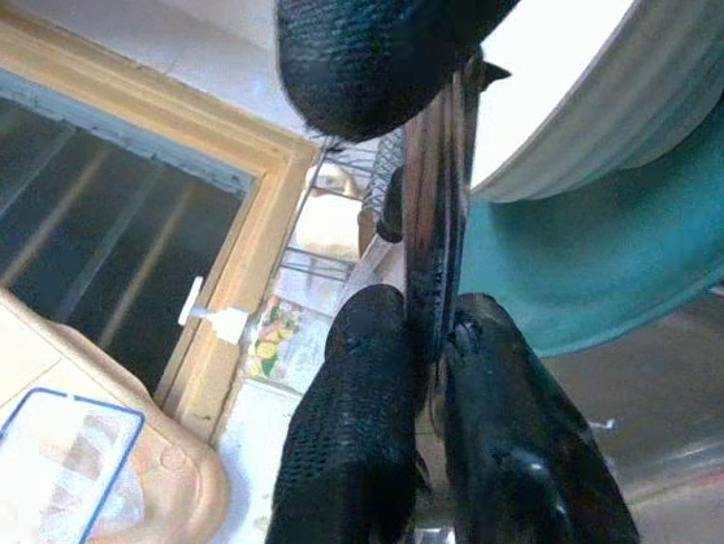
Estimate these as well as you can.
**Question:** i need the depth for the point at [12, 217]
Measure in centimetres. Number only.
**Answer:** 64.2

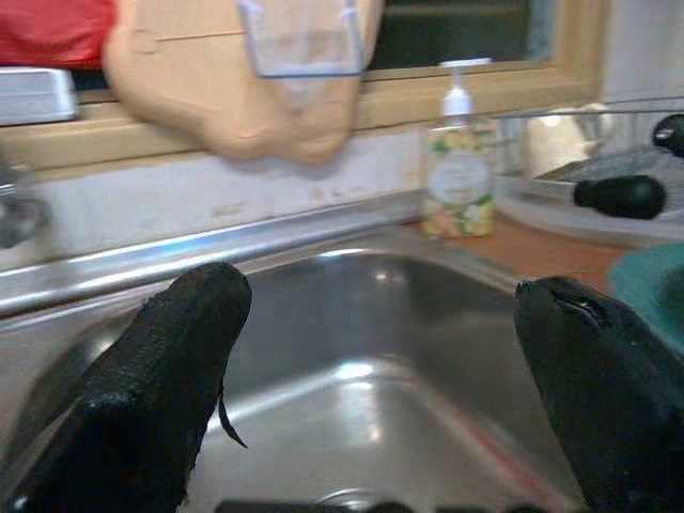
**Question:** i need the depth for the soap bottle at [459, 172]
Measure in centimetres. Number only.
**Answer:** 44.3

